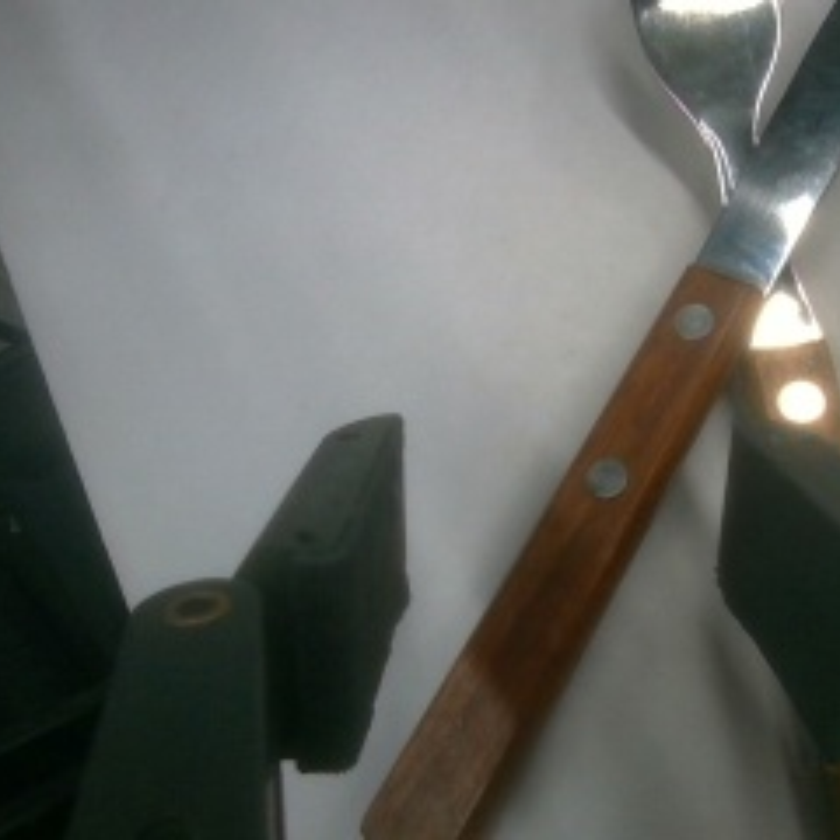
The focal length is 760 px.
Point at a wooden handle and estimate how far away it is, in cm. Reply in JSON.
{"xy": [526, 645], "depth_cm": 10.6}
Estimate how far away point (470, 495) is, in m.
0.127
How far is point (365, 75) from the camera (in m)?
0.156
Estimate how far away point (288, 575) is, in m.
0.069
